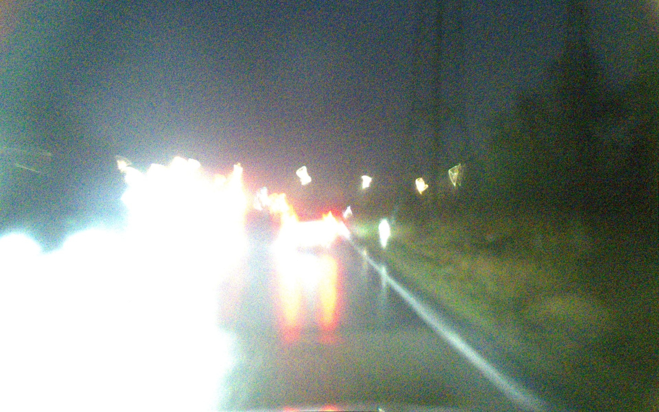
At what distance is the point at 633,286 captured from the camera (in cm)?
1026

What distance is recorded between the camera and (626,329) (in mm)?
7303

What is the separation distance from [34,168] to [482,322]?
31607 millimetres

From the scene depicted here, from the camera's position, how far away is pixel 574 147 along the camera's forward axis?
19158 millimetres

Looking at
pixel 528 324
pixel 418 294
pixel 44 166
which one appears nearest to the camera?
pixel 528 324

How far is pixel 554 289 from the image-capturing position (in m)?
10.9

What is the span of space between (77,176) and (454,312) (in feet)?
112

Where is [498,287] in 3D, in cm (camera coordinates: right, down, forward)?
(334, 165, 1133)

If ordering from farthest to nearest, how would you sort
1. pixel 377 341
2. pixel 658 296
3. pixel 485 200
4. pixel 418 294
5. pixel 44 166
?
pixel 44 166, pixel 485 200, pixel 418 294, pixel 658 296, pixel 377 341

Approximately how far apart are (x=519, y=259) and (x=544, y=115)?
23.0 ft

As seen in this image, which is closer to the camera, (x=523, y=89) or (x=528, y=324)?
(x=528, y=324)

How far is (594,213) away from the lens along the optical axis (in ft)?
52.6

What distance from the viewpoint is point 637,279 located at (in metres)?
10.4

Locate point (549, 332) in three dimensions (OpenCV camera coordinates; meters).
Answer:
(2.78, 1.60, 7.17)

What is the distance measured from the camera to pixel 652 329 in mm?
7495

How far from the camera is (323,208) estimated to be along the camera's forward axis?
18156 millimetres

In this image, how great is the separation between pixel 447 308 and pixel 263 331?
11.7 ft

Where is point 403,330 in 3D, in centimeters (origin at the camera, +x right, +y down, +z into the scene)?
(85, 151, 687)

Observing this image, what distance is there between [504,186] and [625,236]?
9.28m

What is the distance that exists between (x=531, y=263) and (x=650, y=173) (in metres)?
3.62

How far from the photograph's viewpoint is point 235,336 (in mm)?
6630

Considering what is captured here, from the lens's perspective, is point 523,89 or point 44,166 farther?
point 523,89
